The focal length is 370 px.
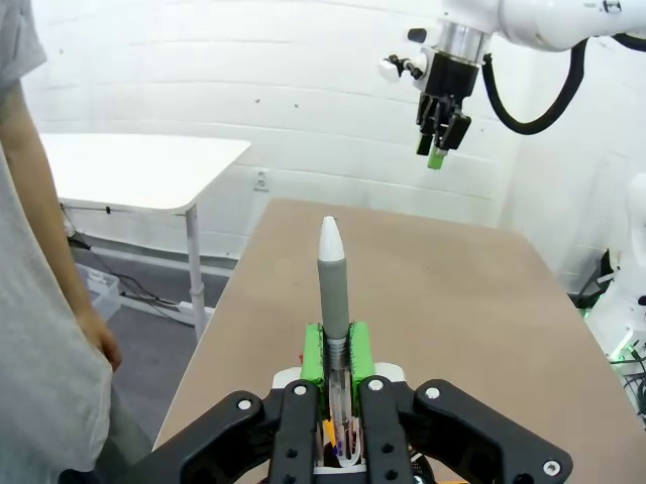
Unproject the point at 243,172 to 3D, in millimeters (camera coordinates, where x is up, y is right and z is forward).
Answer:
(370, -394, 1777)

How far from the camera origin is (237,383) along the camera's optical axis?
359 millimetres

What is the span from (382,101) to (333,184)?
466 mm

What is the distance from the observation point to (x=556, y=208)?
1.680 m

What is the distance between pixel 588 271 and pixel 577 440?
206.4 cm

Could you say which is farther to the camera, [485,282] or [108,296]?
[108,296]

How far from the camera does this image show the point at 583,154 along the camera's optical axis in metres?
1.505

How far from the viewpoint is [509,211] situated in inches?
67.82

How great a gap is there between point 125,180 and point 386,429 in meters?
0.888

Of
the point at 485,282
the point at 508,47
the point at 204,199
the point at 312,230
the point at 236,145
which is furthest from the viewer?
the point at 204,199

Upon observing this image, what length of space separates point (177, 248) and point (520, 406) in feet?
6.673

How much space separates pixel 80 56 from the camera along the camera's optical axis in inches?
58.20

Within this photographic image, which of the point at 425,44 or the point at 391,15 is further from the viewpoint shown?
the point at 391,15

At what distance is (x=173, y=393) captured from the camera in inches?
51.36

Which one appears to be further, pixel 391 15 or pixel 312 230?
pixel 391 15

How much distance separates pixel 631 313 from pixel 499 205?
4.099 feet

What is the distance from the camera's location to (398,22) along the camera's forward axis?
52.60 inches

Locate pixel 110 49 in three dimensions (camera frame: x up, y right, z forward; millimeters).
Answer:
(1013, -1089, 1463)

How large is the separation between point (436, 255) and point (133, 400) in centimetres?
127.6

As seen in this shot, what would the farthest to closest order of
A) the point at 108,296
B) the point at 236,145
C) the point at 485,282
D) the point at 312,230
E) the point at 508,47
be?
the point at 108,296
the point at 508,47
the point at 236,145
the point at 312,230
the point at 485,282

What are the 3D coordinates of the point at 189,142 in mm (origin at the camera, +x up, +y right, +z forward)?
(345, -441, 1124)

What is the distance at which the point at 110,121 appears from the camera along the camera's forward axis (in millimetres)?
1673

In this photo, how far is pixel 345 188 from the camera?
5.795 ft
